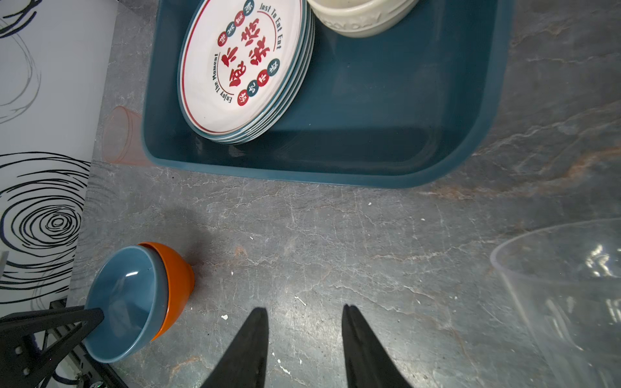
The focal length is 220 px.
Operator: Between the surface at column 168, row 136 and the surface at column 419, row 49, what's the distance?
A: 0.54 m B: 0.96 m C: 0.31 m D: 1.70 m
Robot: C
Operator: How far is the surface at column 168, row 136 from where the picture was taken?
A: 0.50 m B: 0.29 m
Robot: B
Operator: Nearer to camera: the surface at column 419, row 49, or the surface at column 156, row 335?
A: the surface at column 419, row 49 B: the surface at column 156, row 335
Robot: A
Operator: Camera distance of the surface at column 414, row 206?
A: 0.19 m B: 0.58 m C: 0.99 m D: 0.33 m
Robot: A
Operator: What depth does the camera see the surface at column 468, row 329 at?
A: 0.17 m B: 0.25 m C: 0.37 m D: 0.12 m
Robot: A
Operator: Report the depth value at the surface at column 531, row 184.
A: 0.09 m B: 0.55 m C: 0.16 m D: 0.30 m
Robot: C
Operator: Estimate the camera's range to the surface at column 461, row 292.
A: 0.12 m B: 0.17 m C: 0.08 m D: 0.05 m
Robot: B
